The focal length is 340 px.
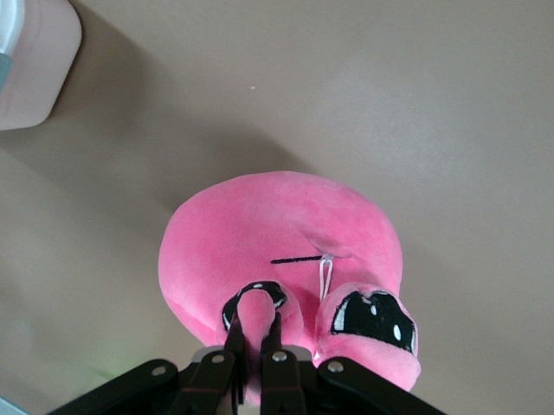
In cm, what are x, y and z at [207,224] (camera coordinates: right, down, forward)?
(-5.3, 1.1, 24.7)

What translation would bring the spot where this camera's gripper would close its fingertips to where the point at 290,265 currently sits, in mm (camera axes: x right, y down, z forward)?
(18, -22, 58)

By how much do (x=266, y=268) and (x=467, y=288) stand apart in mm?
419

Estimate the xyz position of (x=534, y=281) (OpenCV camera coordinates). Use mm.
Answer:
(379, 108, 492)

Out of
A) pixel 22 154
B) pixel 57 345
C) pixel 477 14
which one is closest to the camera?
pixel 477 14

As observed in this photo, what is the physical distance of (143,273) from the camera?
1.842ft

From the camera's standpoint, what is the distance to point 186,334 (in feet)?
1.914

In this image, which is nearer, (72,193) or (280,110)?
(280,110)

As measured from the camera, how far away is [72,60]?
0.467 metres

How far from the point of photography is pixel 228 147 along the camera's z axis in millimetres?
491

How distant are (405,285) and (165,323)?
408 millimetres

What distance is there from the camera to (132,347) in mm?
604

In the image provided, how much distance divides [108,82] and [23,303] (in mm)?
435

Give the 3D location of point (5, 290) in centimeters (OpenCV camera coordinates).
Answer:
(-49.4, 14.7, 60.0)

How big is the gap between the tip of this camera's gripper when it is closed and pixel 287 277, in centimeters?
5.7

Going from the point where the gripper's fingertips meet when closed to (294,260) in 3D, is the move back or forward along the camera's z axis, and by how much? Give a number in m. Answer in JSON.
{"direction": "forward", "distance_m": 0.060}

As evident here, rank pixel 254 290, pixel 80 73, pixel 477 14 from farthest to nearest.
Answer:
pixel 80 73 → pixel 477 14 → pixel 254 290

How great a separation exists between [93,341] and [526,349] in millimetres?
737

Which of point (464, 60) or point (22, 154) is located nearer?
point (464, 60)

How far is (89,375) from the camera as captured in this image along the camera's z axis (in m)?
0.633

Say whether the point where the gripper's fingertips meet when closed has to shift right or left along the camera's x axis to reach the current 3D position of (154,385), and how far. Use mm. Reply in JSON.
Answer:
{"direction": "left", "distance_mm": 28}

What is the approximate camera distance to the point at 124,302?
581 millimetres

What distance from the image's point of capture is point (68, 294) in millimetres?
589

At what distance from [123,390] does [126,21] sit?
19.94 inches

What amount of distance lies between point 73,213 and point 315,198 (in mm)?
467

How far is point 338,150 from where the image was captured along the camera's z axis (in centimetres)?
47.5

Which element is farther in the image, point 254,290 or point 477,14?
point 477,14
